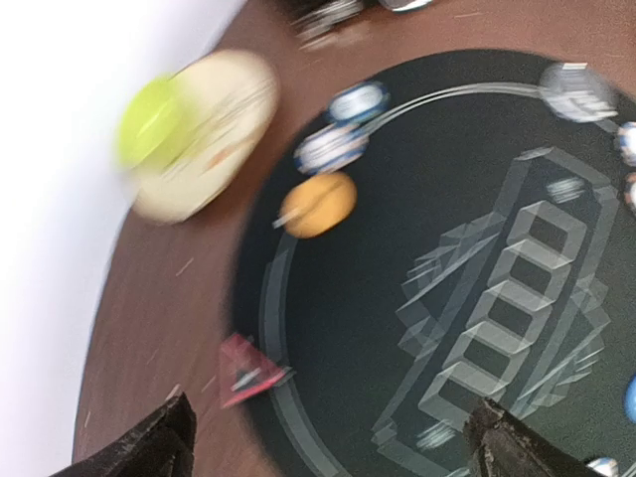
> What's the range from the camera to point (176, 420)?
82 mm.
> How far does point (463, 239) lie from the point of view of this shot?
241 mm.
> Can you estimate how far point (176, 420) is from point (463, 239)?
225 mm.
